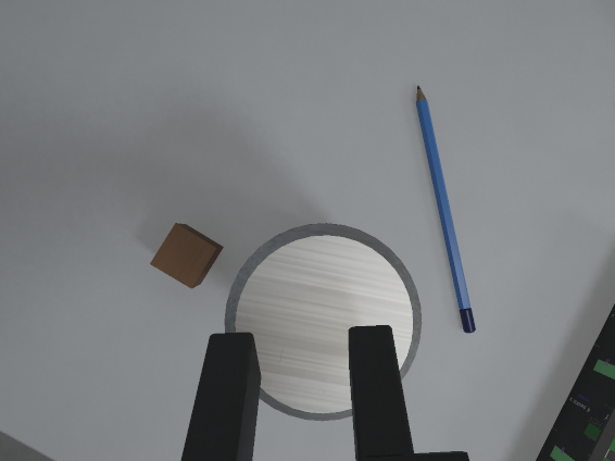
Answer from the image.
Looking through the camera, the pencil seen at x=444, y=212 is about 27.6 cm away.
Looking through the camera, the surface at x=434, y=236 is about 28.3 cm away.
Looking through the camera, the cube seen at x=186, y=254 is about 25.4 cm away.
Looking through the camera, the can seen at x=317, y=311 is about 15.8 cm away.
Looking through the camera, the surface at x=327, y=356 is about 15.8 cm away.
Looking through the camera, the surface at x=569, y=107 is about 28.5 cm away.
